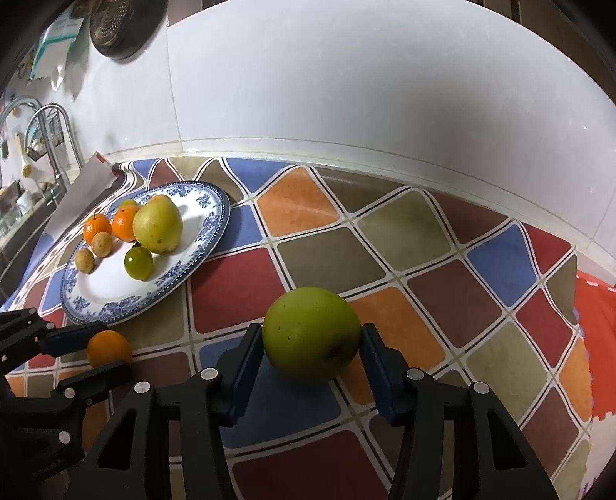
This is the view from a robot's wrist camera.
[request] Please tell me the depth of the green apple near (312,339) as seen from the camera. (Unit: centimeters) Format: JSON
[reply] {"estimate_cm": 9.6}
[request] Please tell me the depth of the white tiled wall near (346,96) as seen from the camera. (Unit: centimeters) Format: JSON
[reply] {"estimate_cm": 17.9}
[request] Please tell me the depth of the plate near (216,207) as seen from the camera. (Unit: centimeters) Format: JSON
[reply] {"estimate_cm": 22.0}
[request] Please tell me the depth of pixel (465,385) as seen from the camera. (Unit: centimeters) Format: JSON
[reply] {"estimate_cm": 11.1}
